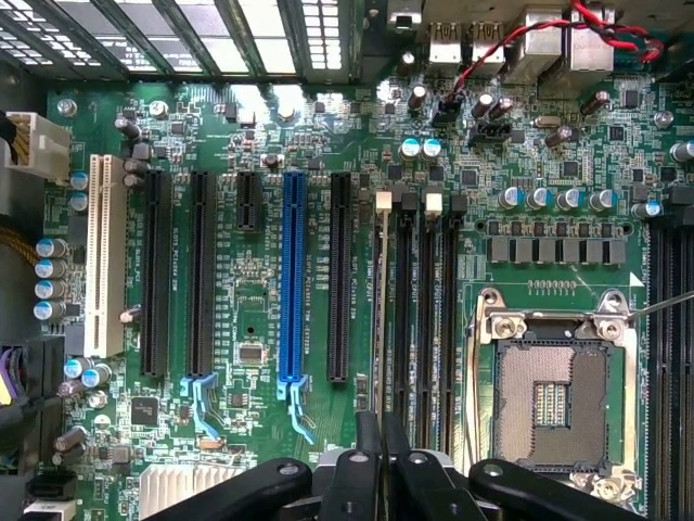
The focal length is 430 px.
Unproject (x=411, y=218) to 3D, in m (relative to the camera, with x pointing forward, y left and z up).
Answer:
(0.181, -0.028, 0.020)

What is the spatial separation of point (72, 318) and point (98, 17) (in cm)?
12.6

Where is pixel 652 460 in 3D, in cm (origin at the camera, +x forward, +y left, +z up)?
(19.1, -13.9, -8.8)

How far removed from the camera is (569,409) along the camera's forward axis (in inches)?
7.53

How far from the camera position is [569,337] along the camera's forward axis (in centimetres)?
19.2

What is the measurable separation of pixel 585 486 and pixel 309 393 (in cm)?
13.0

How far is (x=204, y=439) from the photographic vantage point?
0.632 feet

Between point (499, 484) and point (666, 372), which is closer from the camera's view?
point (499, 484)

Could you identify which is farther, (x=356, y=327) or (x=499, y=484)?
(x=356, y=327)

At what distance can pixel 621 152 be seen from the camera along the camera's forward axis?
0.638 feet

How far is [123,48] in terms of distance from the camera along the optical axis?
171 millimetres

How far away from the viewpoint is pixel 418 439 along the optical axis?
19.1 centimetres

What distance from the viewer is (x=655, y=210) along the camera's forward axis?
7.30 inches

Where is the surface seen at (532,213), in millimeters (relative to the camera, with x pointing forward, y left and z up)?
(194, -85, 24)

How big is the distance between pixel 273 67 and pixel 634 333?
0.658 ft

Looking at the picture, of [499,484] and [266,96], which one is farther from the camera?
[266,96]

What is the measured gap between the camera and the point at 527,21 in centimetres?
16.8

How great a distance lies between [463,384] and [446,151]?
106mm

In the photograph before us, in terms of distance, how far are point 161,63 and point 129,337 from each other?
0.122m

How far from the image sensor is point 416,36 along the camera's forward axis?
184 millimetres

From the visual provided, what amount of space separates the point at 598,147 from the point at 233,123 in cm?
16.8
